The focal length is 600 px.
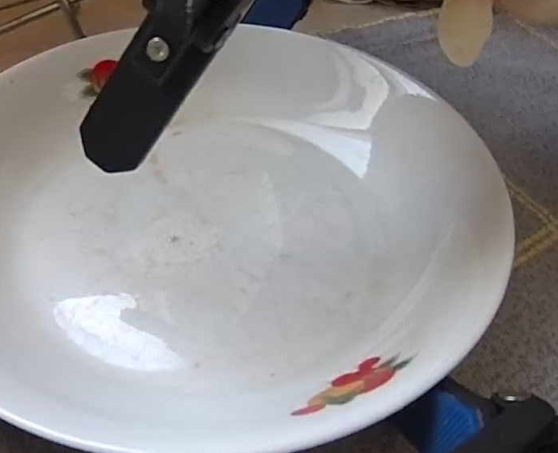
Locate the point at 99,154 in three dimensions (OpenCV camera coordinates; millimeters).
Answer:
(-46, -19, 148)

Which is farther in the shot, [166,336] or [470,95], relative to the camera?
[470,95]

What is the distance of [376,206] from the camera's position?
0.173m

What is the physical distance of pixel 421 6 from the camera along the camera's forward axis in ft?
1.105

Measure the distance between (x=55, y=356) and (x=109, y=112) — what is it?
2.41 inches

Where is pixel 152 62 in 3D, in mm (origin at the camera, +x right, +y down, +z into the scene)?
(-29, -38, 131)

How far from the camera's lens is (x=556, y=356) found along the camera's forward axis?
16.5cm

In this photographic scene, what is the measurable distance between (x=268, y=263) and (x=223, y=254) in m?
0.013

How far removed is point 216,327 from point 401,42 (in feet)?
0.692

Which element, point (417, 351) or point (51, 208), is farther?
point (51, 208)

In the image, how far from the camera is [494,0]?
168 millimetres

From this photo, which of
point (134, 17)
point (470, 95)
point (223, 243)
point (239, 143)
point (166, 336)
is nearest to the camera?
point (166, 336)

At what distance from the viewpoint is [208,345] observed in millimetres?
143

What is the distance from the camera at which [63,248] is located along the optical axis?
160mm

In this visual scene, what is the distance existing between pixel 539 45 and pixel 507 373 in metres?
0.236

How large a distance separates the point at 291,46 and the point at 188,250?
0.085 m

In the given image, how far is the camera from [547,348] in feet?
0.546

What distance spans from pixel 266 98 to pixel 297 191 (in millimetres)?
41

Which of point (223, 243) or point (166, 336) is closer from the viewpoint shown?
point (166, 336)

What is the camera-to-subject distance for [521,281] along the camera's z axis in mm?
185

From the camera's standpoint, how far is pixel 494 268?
5.09 inches

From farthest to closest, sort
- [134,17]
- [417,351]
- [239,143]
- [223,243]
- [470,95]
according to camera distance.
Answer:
[134,17]
[470,95]
[239,143]
[223,243]
[417,351]

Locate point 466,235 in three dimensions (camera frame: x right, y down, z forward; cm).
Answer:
(4.8, 0.2, 14.7)
